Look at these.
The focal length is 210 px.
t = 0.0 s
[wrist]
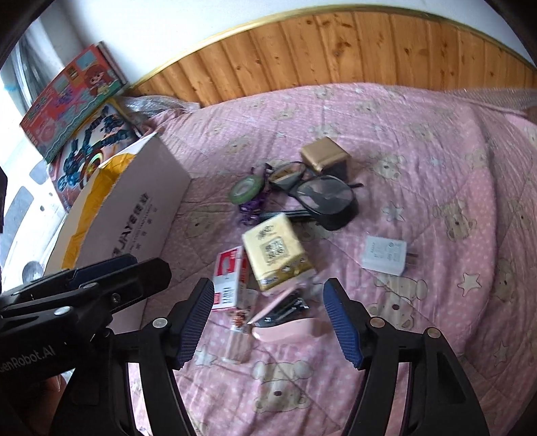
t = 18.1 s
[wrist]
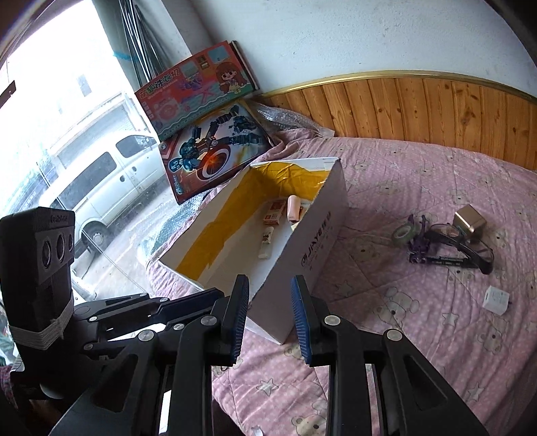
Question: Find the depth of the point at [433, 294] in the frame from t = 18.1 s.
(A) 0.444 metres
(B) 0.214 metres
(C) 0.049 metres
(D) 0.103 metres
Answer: B

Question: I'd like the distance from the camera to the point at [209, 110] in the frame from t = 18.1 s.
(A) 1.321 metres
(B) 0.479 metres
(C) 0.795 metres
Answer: C

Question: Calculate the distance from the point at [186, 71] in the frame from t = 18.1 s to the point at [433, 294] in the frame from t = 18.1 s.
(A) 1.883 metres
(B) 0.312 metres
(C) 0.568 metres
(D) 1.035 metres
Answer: D

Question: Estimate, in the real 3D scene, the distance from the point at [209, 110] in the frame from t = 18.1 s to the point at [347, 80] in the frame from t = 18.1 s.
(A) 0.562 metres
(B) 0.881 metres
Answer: A

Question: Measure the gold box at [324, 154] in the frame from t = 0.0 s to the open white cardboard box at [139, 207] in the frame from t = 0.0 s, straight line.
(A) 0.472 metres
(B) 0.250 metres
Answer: B

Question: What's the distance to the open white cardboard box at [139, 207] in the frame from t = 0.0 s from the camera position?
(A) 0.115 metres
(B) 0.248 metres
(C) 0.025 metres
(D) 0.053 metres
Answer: B

